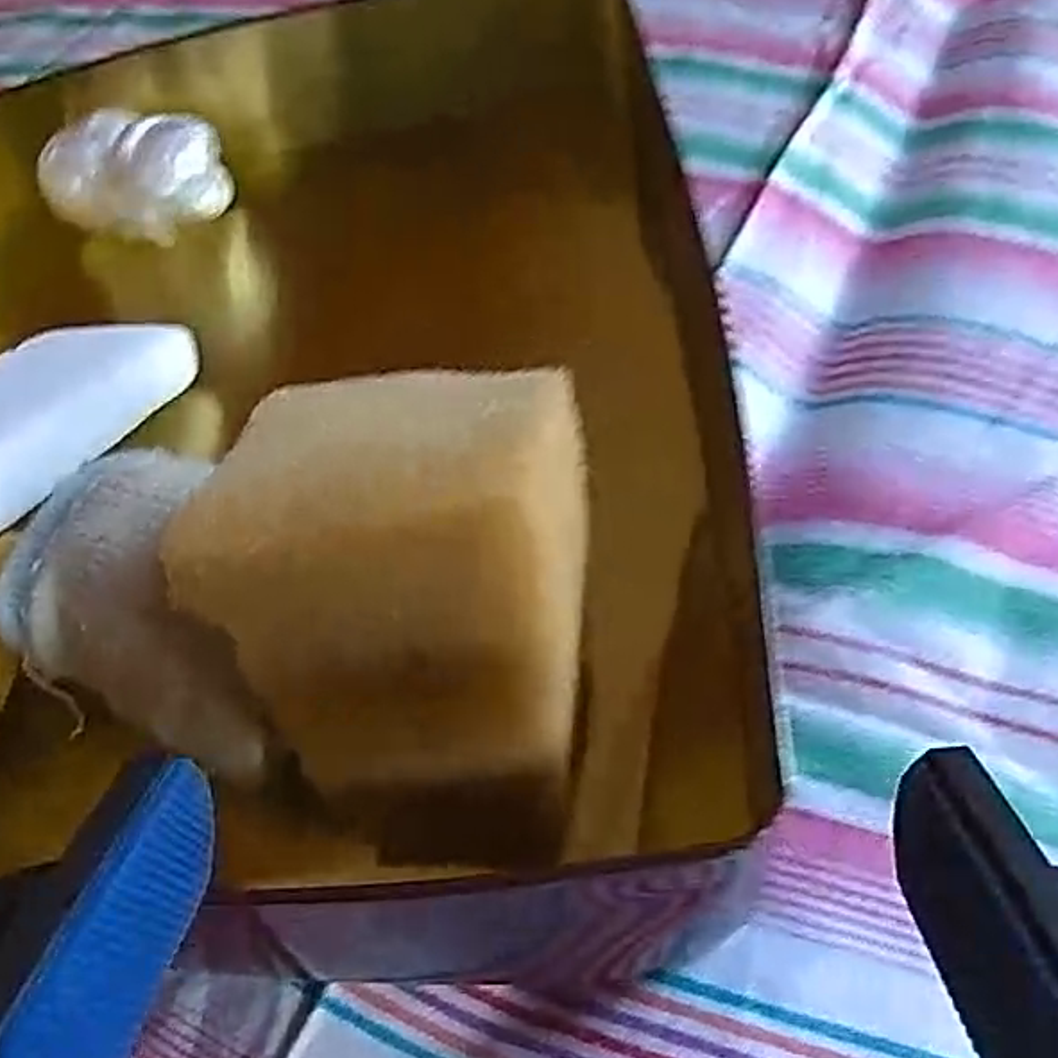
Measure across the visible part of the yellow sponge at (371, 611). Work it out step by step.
True span ≈ 5.7 cm
Opposite edges: (194, 614), (583, 608)
Span in pixels = √((583 - 194)² + (614 - 608)²) = 389 px
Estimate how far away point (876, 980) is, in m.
0.17
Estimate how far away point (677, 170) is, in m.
0.24
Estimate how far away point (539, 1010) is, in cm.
18.3
